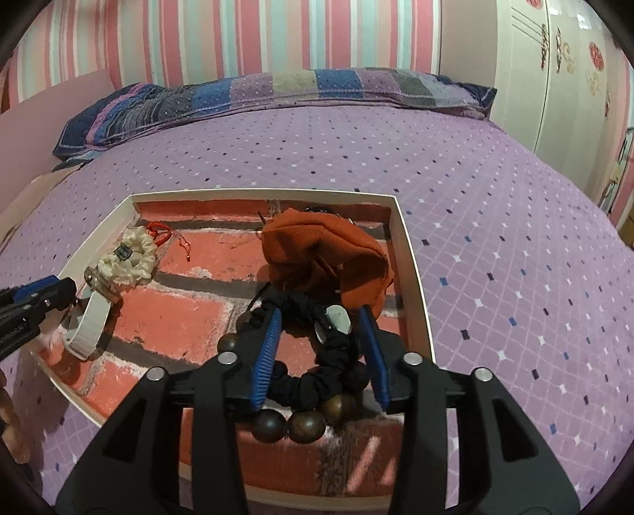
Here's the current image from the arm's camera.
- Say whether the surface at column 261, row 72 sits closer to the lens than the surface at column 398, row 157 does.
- No.
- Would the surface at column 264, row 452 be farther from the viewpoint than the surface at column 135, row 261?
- No.
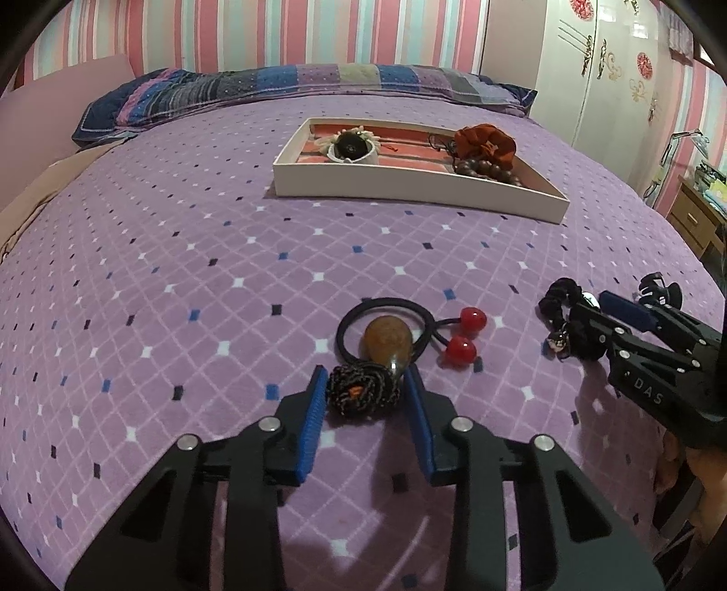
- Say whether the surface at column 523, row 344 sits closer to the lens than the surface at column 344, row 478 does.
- No.
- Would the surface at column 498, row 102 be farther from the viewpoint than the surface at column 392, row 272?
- Yes.
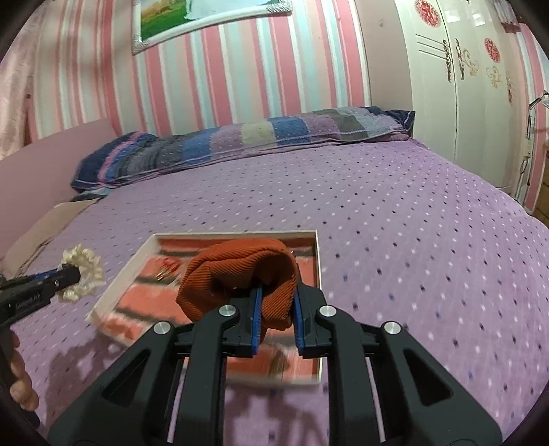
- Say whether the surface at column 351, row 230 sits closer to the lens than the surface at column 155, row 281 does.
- No.
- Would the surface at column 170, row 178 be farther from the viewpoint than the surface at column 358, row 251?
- Yes.
